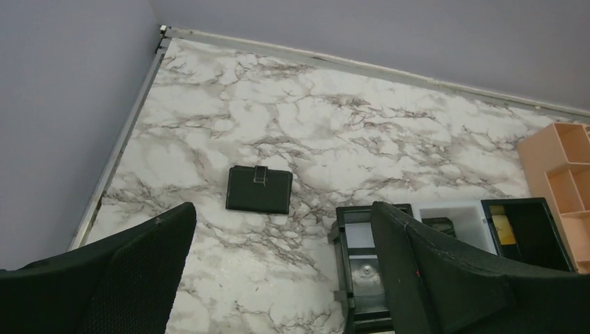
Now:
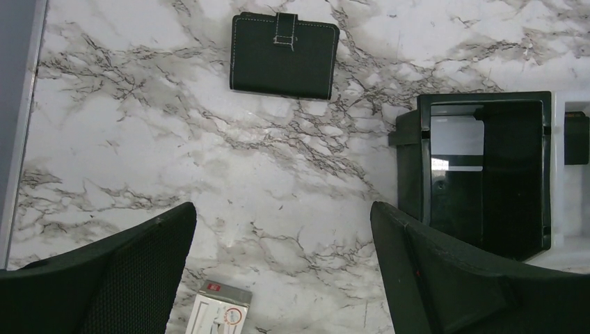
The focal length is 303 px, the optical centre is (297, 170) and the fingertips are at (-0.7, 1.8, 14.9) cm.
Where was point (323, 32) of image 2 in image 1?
[282, 175]
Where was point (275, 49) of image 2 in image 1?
[254, 185]
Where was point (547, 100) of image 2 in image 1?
[409, 208]
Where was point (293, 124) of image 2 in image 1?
[265, 230]
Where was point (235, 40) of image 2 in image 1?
[230, 180]
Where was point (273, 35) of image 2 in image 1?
[253, 177]
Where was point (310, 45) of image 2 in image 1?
[275, 183]
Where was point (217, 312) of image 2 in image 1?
out of view
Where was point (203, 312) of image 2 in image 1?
out of view
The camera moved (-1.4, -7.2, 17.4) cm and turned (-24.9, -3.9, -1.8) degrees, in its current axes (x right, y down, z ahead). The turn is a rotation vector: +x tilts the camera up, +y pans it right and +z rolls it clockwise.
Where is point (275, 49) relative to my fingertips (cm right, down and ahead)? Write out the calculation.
In image 1: (254, 185)
Lens distortion: small
Corrected for the turn = (254, 185) rotated by (24.9, 3.9, 1.8) degrees = (274, 46)
Parallax in y = 46 - 49 = -3 px, too small to triangulate
Depth ≈ 29.9 cm
Right of the camera ≈ -2.2 cm
Down from the camera ≈ -12.1 cm
From the fingertips = (right, down, depth) - fingertips = (-2.2, -12.1, 29.9) - (-0.7, 1.8, 14.9) = (-1.5, -13.9, 15.0) cm
Between the fingers? no
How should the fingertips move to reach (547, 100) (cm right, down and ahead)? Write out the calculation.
In image 1: (409, 208)
Lens distortion: small
Corrected for the turn = (409, 208) rotated by (24.9, 3.9, 1.8) degrees = (439, 76)
Parallax in x = 439 - 547 = -108 px
Pixels from centre = 439 - 297 = 142 px
Depth = (focal length * move right - pixels from centre * move ahead) / parallax = (303 * (-1.4) - 142 * 17.4) / (-108) = (-424.2 - 2470.8) / (-108) = -2895 / (-108) = 26.8 cm
Right of the camera ≈ 22.4 cm
Down from the camera ≈ -6.3 cm
From the fingertips = (right, down, depth) - fingertips = (22.4, -6.3, 26.8) - (-0.7, 1.8, 14.9) = (23.1, -8.1, 11.9) cm
Between the fingers? no
